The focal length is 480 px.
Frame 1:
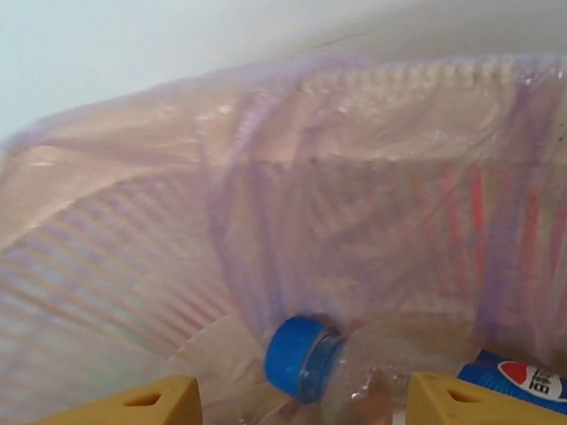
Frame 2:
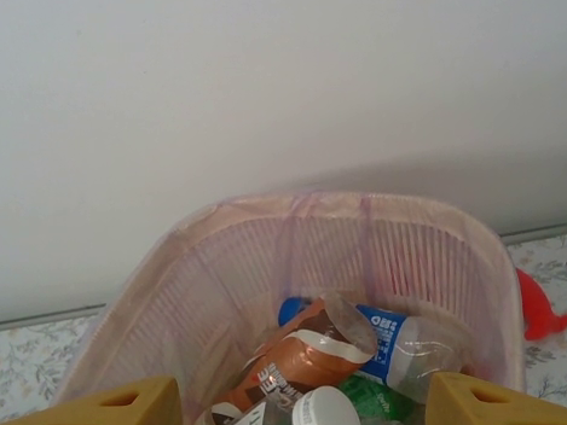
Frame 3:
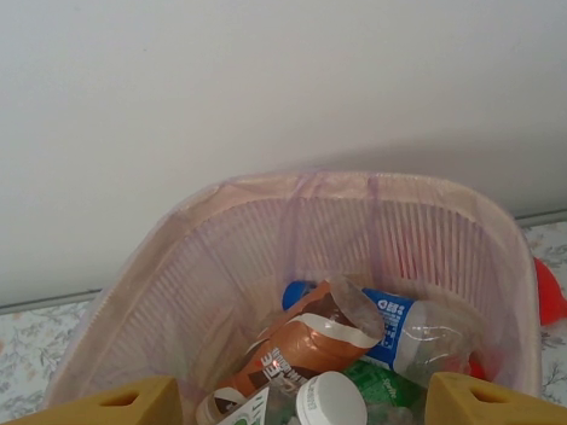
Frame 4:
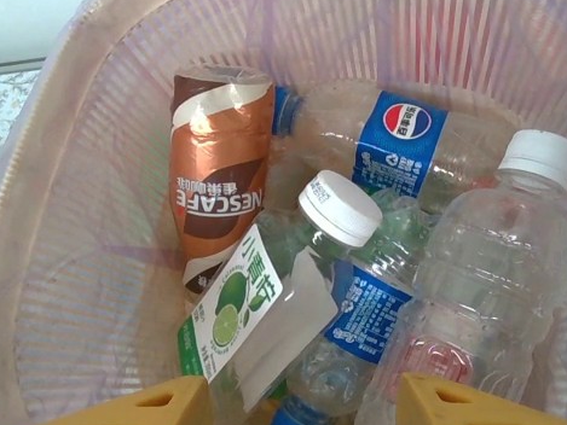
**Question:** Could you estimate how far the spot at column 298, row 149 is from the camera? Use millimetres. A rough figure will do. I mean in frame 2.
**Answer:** 612 millimetres.

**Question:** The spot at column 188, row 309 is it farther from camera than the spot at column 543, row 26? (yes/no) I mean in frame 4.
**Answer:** Yes.

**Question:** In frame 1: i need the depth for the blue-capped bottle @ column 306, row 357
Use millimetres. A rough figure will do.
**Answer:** 166 millimetres.

